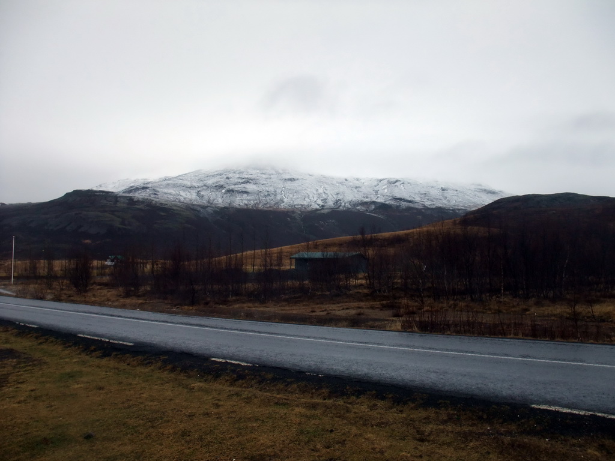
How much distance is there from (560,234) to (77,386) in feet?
151

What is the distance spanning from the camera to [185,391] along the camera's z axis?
355 inches

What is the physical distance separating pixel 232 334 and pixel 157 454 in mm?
9642

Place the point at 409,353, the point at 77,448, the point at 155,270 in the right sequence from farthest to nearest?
the point at 155,270 > the point at 409,353 > the point at 77,448

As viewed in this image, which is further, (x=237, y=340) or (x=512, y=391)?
(x=237, y=340)

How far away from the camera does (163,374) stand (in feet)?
34.2

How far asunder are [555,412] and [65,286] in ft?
192

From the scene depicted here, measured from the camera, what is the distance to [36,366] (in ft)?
37.1

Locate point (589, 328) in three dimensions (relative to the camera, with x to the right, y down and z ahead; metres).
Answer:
(12.28, 4.25, 18.52)

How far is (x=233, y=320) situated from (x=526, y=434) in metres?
15.1

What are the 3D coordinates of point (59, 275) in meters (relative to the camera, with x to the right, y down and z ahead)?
(-41.58, 7.49, 71.19)

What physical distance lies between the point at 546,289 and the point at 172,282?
3610 centimetres

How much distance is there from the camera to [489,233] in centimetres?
4075

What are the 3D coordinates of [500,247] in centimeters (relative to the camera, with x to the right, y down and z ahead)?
(1942, 166, 4275)

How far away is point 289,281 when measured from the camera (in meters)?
49.2

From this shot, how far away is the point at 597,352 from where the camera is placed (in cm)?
1209

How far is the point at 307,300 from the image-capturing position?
129 feet

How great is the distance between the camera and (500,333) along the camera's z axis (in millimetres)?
15781

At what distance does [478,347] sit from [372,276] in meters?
33.0

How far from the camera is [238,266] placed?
50.4 metres

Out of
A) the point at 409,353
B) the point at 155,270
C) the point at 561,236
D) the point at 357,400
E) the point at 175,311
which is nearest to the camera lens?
the point at 357,400

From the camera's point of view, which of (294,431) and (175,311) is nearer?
(294,431)

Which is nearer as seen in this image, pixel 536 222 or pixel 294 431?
pixel 294 431
